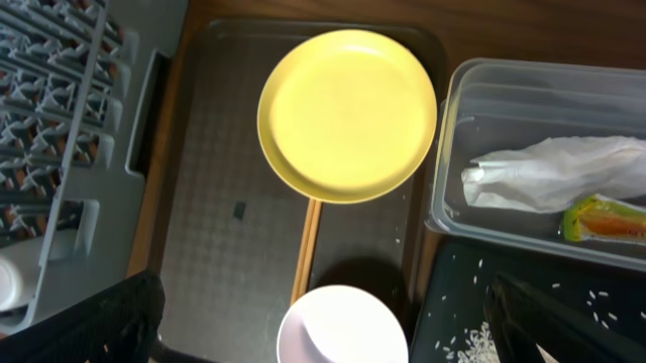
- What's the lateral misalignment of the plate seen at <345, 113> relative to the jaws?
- Right by 2.6 cm
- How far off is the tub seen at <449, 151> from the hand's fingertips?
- Approximately 21.2 cm
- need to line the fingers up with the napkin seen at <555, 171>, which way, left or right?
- Right
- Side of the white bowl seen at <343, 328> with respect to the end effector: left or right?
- Right
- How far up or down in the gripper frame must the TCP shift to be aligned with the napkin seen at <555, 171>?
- Down by 4.4 cm
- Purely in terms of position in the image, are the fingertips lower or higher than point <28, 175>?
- Lower
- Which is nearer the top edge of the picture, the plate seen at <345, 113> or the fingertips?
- The plate seen at <345, 113>
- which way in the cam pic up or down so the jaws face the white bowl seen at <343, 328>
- Down
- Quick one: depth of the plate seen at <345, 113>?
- Approximately 36.0 cm
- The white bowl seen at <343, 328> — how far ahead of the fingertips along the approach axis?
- Approximately 17.2 cm
